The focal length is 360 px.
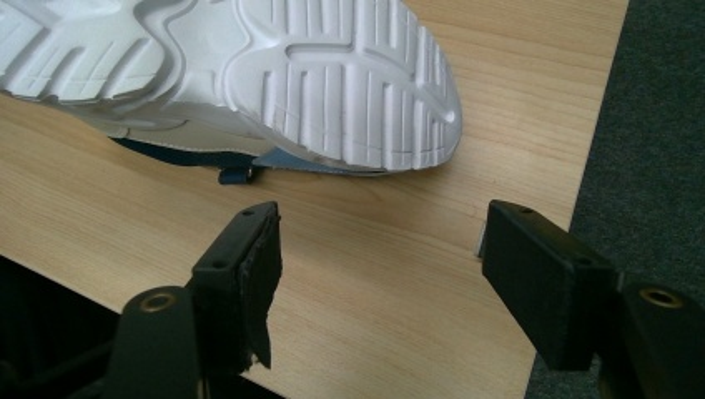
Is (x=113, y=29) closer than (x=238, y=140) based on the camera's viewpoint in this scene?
Yes

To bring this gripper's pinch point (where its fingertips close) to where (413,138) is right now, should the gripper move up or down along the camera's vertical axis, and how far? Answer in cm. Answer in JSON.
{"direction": "up", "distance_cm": 3.5}

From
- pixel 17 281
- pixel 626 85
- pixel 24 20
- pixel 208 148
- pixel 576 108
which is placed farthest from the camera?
pixel 626 85

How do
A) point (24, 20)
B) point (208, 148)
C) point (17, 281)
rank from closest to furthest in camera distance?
point (24, 20) < point (208, 148) < point (17, 281)

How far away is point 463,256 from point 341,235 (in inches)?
2.71

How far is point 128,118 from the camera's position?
0.15 metres

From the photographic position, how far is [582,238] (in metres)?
0.80

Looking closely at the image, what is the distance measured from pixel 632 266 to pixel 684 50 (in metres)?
0.56

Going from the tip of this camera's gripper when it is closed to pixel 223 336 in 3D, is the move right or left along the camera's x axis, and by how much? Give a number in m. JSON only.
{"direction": "left", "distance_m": 0.034}

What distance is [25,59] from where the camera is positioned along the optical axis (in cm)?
12.9

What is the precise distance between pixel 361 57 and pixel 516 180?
0.366 ft

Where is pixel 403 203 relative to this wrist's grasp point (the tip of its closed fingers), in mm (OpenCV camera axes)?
(21, -4, 98)

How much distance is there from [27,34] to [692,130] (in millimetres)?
1147

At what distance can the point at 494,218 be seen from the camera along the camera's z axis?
0.324 ft

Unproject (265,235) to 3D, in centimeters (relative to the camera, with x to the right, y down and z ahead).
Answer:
(-2.1, 0.9, 8.7)

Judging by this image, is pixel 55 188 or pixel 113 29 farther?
pixel 55 188

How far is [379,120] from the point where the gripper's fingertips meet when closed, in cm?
6.5

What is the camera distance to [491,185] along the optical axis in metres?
0.21

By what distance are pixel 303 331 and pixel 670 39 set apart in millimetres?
1176

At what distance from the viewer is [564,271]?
0.07 m

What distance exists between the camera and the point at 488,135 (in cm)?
21.6

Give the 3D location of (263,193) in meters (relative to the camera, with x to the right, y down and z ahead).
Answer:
(-0.055, -0.003, 0.224)

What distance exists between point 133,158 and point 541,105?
264 mm

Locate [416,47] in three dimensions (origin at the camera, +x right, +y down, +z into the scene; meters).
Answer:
(0.033, -0.077, 0.183)

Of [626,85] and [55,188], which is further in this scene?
[626,85]

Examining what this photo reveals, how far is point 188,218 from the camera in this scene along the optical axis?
0.23 meters

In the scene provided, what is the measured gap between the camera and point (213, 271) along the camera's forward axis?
0.07m
